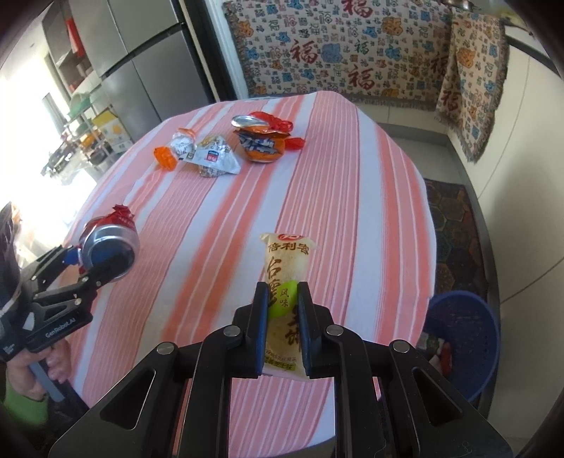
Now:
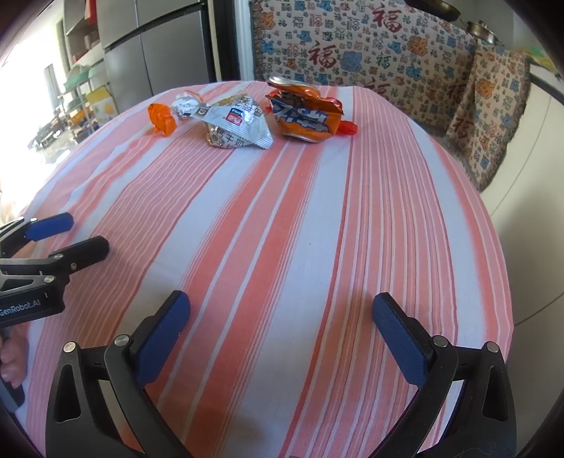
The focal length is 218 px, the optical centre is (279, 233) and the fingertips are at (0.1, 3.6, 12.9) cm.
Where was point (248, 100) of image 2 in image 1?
[219, 141]
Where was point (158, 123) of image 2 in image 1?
[163, 162]
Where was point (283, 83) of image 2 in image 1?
[240, 125]
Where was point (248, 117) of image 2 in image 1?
[221, 154]
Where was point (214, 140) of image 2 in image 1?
[203, 173]
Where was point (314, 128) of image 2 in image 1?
[269, 151]
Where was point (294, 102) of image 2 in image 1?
[251, 135]
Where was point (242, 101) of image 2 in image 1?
[215, 143]
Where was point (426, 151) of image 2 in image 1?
[365, 147]
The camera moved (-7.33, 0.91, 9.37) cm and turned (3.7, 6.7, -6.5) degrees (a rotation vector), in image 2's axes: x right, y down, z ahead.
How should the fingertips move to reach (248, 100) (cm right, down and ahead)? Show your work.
Match in image 1: (219, 141)
Lens distortion: too large to triangulate
Depth ≈ 18.5 cm
Right of the camera ≈ -3.1 cm
Down from the camera ≈ -13.1 cm
From the fingertips = (right, down, depth) - fingertips = (-3.1, -13.1, 18.5) - (0.1, 3.6, 12.9) = (-3.2, -16.7, 5.6) cm
Between the fingers? no
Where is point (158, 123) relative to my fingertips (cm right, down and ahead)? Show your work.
Match in image 1: (163, 162)
Lens distortion: too large to triangulate
Depth ≈ 21.1 cm
Right of the camera ≈ -14.8 cm
Down from the camera ≈ -13.3 cm
From the fingertips = (right, down, depth) - fingertips = (-14.8, -13.3, 21.1) - (0.1, 3.6, 12.9) = (-14.9, -16.9, 8.2) cm
Between the fingers? no
